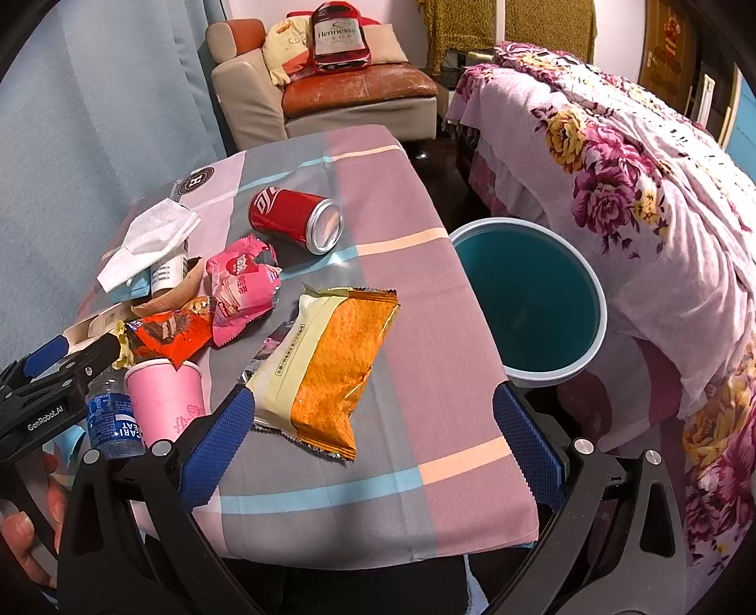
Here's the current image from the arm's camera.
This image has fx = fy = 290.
breadth of the red can at (296, 220): 5 centimetres
the pink wrapper at (241, 289) → the sofa at (331, 95) length: 109 centimetres
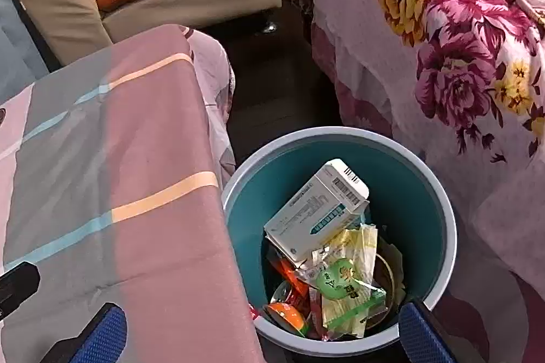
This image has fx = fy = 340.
breadth of the white carton at (316, 209): 7 centimetres
the yellow-green wrapper at (344, 290) → the pink floral cover at (540, 106) length: 27 centimetres
